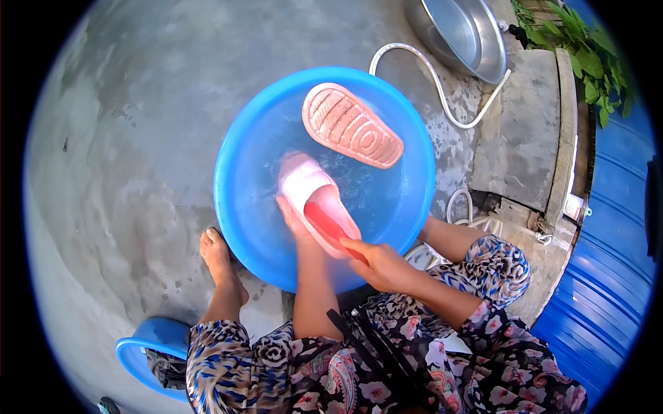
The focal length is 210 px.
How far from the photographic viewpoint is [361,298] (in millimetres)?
531

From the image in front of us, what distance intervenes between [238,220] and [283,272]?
14.6 cm

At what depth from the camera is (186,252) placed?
475 mm

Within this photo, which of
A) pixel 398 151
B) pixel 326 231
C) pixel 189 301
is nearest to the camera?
pixel 326 231

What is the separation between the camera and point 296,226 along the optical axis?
42.0 centimetres

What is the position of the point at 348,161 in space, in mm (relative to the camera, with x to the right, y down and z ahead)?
(18, -102, 436)

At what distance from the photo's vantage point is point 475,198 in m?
0.808

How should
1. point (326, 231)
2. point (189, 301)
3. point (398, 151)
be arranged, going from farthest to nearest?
point (189, 301) > point (398, 151) > point (326, 231)

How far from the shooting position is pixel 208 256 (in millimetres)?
461

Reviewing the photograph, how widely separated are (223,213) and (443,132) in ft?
2.420

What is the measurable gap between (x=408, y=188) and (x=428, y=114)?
0.329 metres

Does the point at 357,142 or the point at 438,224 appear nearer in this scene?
the point at 357,142

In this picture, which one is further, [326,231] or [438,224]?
[438,224]

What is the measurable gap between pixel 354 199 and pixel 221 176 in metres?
0.285

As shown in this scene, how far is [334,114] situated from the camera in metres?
0.334

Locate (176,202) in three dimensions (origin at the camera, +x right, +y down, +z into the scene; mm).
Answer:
(-424, -19, 428)

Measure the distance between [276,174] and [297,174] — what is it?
43 mm

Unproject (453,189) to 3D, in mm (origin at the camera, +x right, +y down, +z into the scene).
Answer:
(466, -84, 778)

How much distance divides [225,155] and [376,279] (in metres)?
0.300

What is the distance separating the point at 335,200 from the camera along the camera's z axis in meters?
0.433

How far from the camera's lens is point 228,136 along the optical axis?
0.274 meters

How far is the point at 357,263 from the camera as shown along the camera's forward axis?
340 mm

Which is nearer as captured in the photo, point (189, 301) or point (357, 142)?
point (357, 142)
